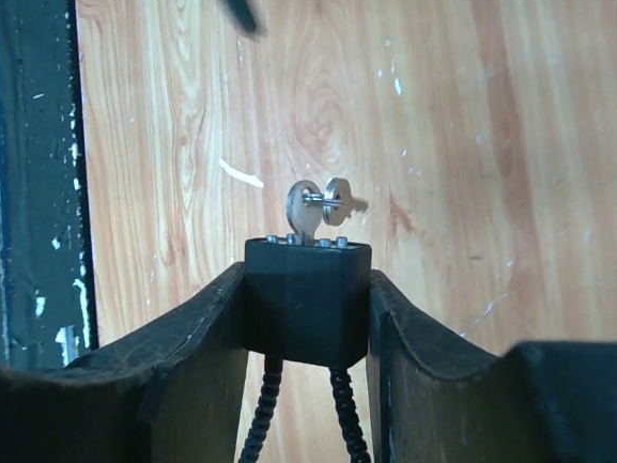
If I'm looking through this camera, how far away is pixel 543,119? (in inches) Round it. 9in
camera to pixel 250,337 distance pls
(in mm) 124mm
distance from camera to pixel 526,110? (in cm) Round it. 24cm
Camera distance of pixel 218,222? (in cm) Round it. 29cm
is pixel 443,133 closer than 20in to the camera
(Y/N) Y
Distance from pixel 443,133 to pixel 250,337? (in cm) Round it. 18cm
